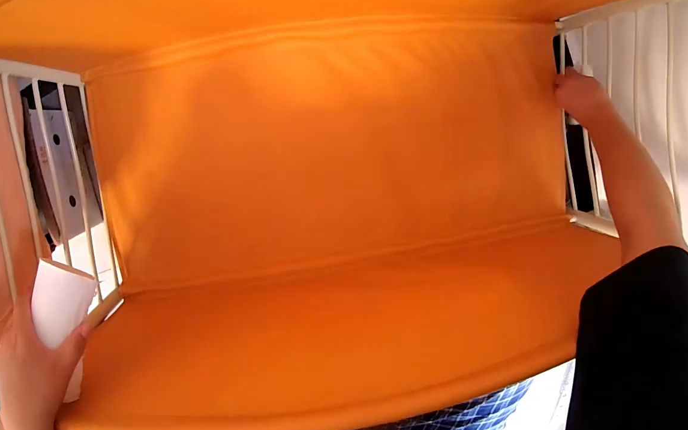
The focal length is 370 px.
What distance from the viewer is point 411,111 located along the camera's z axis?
498mm

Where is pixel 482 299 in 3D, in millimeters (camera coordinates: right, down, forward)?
(125, 78, 312)

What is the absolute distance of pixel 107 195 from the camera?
46.2cm

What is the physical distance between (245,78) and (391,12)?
22.0cm

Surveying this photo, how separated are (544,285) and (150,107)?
51.9cm

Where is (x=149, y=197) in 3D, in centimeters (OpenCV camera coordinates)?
(-27.7, -2.3, 47.0)

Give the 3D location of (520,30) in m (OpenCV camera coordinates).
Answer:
(0.273, -0.285, 0.471)

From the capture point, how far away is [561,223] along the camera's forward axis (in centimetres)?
54.1

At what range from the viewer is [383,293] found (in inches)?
14.28

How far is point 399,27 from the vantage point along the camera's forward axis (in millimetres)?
457

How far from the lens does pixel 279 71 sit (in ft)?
1.505

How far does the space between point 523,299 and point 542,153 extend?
1.049 feet

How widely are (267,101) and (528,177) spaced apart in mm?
406

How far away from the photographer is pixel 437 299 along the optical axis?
1.080 feet

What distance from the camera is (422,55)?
0.476 meters

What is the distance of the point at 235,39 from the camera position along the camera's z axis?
1.442 feet
